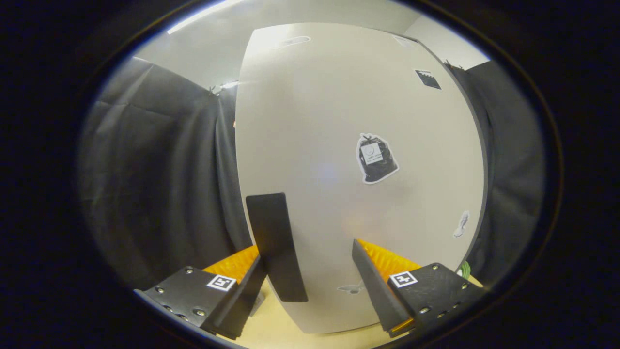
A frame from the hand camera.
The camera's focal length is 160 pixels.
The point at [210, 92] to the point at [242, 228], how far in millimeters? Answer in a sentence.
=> The vector from the point at [210, 92] to the point at [242, 228] has a length of 896 mm.
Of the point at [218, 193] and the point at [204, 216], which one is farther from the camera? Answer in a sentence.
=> Of the point at [204, 216] and the point at [218, 193], the one farther from the camera is the point at [218, 193].
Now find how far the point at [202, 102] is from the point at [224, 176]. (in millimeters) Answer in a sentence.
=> Taking depth into account, the point at [224, 176] and the point at [202, 102] are 506 mm apart.
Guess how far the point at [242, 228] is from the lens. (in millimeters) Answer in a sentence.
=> The point at [242, 228] is at a depth of 659 mm.
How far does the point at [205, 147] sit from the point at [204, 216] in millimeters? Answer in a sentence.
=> Between the point at [204, 216] and the point at [205, 147], the distance is 368 mm.
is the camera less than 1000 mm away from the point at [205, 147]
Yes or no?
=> yes
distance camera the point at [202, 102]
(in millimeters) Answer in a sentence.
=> The distance from the camera to the point at [202, 102] is 594 mm.
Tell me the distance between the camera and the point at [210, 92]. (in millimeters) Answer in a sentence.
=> In this image, the depth of the point at [210, 92] is roughly 641 mm.
